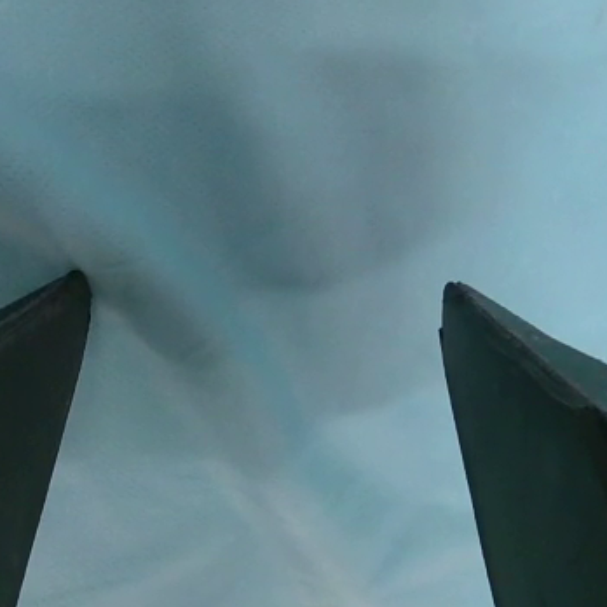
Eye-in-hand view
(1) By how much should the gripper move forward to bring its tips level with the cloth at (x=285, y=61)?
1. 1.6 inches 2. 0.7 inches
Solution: 1.
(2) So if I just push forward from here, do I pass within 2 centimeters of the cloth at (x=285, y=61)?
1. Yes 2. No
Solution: 2.
